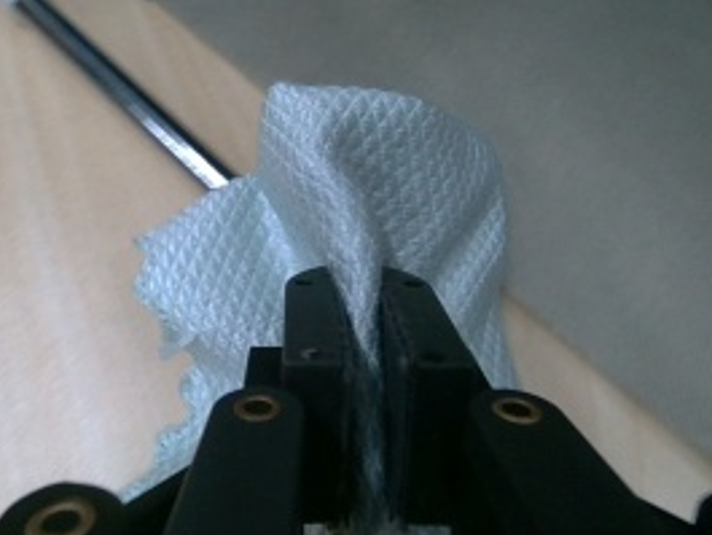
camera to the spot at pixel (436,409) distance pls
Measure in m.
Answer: 0.074 meters
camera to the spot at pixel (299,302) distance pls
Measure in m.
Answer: 0.090 meters
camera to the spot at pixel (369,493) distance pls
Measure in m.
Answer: 0.084 meters
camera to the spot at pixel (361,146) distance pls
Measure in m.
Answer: 0.108 meters
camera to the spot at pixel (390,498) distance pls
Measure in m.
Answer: 0.082 meters
